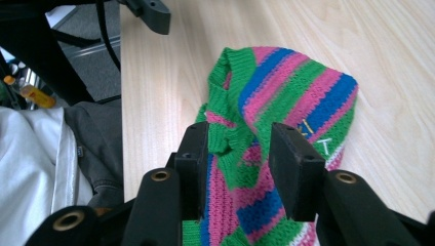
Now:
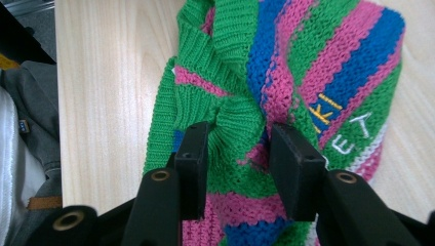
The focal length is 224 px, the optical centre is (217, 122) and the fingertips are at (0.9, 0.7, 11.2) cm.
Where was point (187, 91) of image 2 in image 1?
[214, 127]
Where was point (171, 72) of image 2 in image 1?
[204, 114]
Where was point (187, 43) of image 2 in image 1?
[214, 96]
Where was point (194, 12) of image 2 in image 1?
[219, 74]
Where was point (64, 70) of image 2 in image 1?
[126, 109]
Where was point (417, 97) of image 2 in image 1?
[372, 132]
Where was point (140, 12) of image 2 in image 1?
[180, 71]
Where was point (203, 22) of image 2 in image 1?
[225, 80]
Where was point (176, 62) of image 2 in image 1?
[207, 107]
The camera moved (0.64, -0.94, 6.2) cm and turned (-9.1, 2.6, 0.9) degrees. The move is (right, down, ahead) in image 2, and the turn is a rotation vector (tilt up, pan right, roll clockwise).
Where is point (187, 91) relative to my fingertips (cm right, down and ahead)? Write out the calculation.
Match in image 1: (214, 127)
Lens distortion: small
Corrected for the turn = (214, 127) rotated by (9.1, -2.6, -0.9) degrees = (204, 91)
Shift in x = 204 - 187 = 17 px
Pixels from centre = 204 - 217 = -13 px
Depth = (focal length * move right - pixels from centre * move ahead) / shift = (224 * 0.64 - (-13) * 6.2) / 17 = (143.36 - (-80.6)) / 17 = 223.96 / 17 = 13.2 cm
Right of the camera = (x - centre x) * depth / focal length = (187 - 217) * 13.2 / 224 = -1.8 cm
Down from the camera = (y - centre y) * depth / focal length = (91 - 122) * 13.2 / 224 = -1.8 cm
Offset = (right, down, depth) - fingertips = (-1.8, -1.8, 13.2) - (0.9, 0.7, 11.2) = (-2.7, -2.5, 2.0) cm
Would the fingertips close on that exact spot? no
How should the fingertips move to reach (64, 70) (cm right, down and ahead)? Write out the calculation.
Match in image 1: (126, 109)
Lens distortion: small
Corrected for the turn = (126, 109) rotated by (9.1, -2.6, -0.9) degrees = (111, 74)
Shift in x = 111 - 64 = 47 px
Pixels from centre = 111 - 217 = -106 px
Depth = (focal length * move right - pixels from centre * move ahead) / shift = (224 * 0.64 - (-106) * 6.2) / 47 = (143.36 - (-657.2)) / 47 = 800.56 / 47 = 17.0 cm
Right of the camera ~ -11.8 cm
Down from the camera ~ -4.1 cm
Offset = (right, down, depth) - fingertips = (-11.8, -4.1, 17.0) - (0.9, 0.7, 11.2) = (-12.7, -4.8, 5.8) cm
Would the fingertips close on that exact spot? no
